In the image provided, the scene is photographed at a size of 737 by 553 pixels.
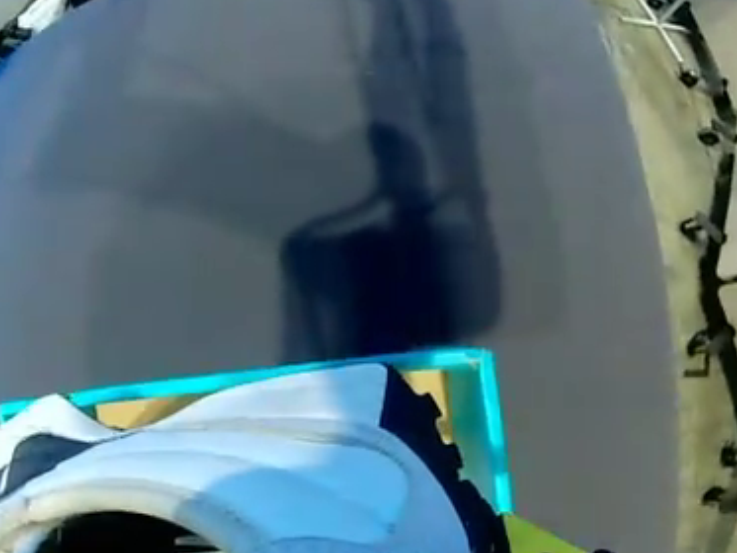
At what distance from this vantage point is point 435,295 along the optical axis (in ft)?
1.17

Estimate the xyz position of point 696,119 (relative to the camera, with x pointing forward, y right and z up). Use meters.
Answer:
(1.211, 1.227, 0.715)

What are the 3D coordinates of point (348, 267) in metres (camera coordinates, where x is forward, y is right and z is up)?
(0.366, -0.017, 0.008)

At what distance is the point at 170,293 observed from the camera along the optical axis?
37.2 centimetres

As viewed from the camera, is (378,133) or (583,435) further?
(378,133)

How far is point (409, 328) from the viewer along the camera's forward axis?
13.90 inches

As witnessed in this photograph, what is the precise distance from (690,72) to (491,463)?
1854 millimetres

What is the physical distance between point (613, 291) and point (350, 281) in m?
0.25

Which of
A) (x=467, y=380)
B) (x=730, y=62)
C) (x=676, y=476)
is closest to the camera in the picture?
(x=467, y=380)

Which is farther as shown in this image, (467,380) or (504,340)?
(504,340)

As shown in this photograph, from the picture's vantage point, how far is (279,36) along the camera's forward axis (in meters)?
0.42

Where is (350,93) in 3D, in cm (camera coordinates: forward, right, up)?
(40.1, -2.6, 18.7)

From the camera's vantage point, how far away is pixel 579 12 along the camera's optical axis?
423mm

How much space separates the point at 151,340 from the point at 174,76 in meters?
0.30

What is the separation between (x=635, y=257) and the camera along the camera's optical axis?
1.169ft

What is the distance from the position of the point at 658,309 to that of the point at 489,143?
240 mm

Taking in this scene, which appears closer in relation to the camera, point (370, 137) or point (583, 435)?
point (583, 435)

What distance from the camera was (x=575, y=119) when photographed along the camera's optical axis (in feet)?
1.27

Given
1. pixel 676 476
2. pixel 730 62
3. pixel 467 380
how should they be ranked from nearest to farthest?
pixel 467 380 < pixel 676 476 < pixel 730 62

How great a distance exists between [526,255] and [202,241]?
302mm

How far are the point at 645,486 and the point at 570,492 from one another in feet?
0.29

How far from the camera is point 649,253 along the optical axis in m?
0.36

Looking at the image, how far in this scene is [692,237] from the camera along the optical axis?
3.592 ft
